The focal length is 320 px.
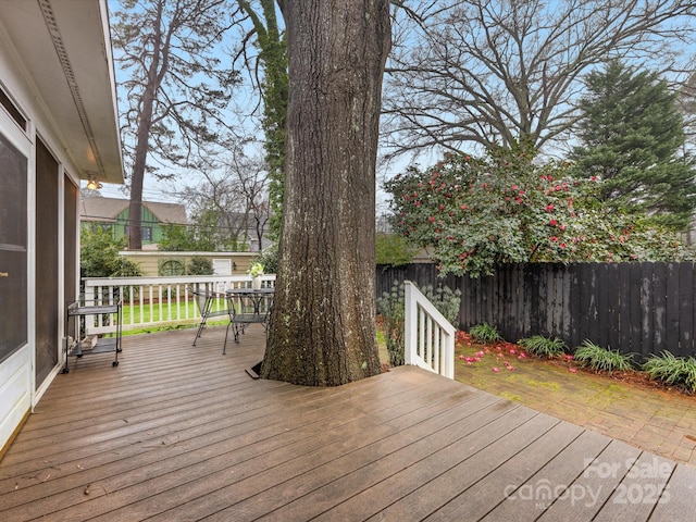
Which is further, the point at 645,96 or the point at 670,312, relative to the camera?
the point at 645,96

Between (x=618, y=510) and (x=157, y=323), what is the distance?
238 inches

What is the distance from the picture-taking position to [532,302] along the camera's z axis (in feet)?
17.9

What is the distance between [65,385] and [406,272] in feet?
21.6

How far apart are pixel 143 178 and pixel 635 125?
723 inches

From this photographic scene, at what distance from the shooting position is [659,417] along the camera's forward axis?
3061 millimetres

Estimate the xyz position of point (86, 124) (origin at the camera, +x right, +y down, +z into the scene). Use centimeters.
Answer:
(-248, -130, 308)

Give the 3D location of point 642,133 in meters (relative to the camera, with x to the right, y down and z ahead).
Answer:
(10.79, -4.69, 11.91)

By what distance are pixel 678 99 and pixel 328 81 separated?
15548mm

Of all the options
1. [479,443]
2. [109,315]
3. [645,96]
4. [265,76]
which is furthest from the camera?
[645,96]

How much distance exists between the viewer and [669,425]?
289 centimetres

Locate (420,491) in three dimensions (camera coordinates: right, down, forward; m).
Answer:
(0.33, 1.04, 1.46)

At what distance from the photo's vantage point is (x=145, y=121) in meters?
11.2

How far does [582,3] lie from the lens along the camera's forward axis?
26.7 ft

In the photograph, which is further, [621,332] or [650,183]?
[650,183]

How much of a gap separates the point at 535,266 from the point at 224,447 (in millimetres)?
5365

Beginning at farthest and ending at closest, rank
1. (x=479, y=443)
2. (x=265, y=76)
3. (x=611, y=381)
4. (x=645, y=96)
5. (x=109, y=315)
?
(x=645, y=96), (x=265, y=76), (x=109, y=315), (x=611, y=381), (x=479, y=443)

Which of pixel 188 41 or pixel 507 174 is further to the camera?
pixel 188 41

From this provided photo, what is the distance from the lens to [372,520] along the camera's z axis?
1.29 meters

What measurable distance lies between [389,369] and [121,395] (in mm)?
2331

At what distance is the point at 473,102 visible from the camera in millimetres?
10070

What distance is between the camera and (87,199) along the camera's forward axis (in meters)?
20.7

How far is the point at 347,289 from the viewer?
2.79 m
